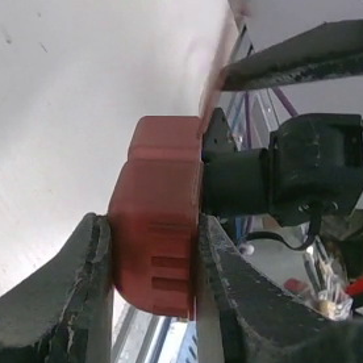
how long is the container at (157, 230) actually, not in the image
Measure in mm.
59 millimetres.
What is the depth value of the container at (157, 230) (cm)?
12.6 centimetres.
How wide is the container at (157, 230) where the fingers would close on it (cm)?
2.2 centimetres.
